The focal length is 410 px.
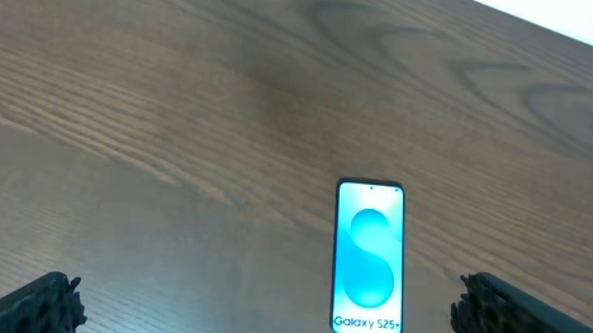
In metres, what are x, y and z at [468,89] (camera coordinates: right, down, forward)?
(0.207, -0.094, 0.513)

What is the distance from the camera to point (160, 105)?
44.1cm

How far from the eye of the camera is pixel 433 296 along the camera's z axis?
1.501ft

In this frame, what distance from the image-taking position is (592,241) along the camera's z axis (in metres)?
0.504

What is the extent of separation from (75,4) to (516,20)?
545 millimetres

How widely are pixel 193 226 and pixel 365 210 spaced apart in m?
0.184

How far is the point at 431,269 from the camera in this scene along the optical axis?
1.518 feet

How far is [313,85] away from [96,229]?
283mm

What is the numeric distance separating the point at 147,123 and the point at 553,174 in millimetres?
476

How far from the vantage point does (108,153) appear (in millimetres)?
422

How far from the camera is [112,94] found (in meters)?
0.434

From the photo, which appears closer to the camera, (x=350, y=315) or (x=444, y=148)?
(x=350, y=315)

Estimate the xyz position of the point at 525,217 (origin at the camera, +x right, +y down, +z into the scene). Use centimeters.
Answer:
(26.2, 5.8, 49.4)

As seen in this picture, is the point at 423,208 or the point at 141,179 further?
the point at 423,208

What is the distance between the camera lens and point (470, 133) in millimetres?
502

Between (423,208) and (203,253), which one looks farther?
(423,208)

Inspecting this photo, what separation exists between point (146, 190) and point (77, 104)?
121mm

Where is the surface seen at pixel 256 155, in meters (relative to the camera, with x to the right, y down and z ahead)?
(-0.045, -0.013, 0.451)

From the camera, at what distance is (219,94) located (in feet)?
1.495

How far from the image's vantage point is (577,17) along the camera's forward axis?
52.3 cm

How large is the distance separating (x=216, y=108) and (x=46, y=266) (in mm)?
236
